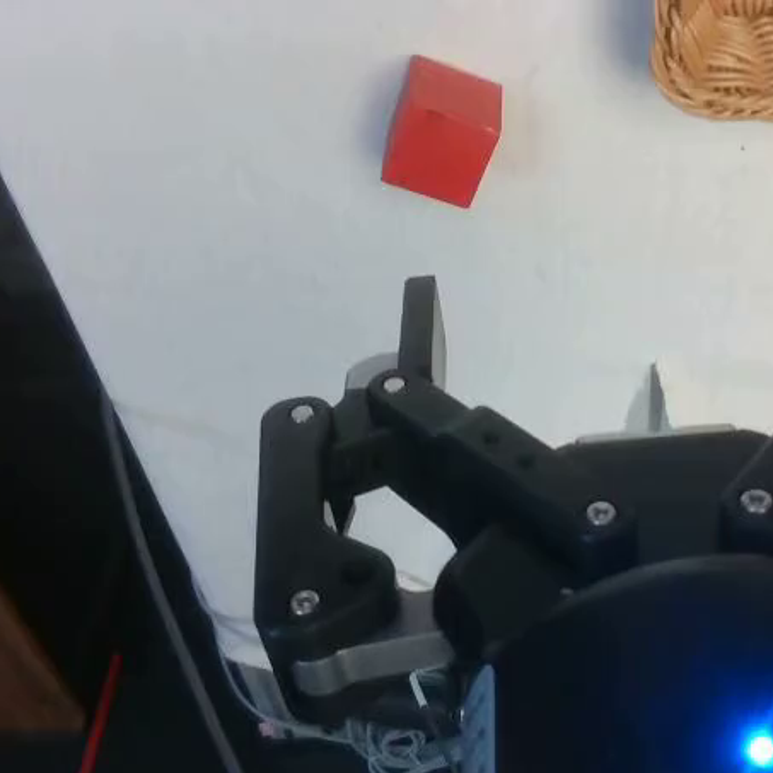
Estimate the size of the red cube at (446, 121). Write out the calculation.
True span: about 6.5 cm
Edge pixels: (424, 193), (463, 72)
Span in the image = sqrt((463 - 424)^2 + (193 - 72)^2) = 127 px
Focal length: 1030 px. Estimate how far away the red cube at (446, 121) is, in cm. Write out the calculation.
Distance = focal length * true span / span in the image = 1030 * 6.5 / 127 = 52.7 cm
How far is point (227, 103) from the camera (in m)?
0.57
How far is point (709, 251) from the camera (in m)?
0.64
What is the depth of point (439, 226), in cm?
62.3
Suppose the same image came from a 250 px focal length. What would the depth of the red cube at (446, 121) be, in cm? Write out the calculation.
Distance = focal length * true span / span in the image = 250 * 6.5 / 127 = 12.8 cm
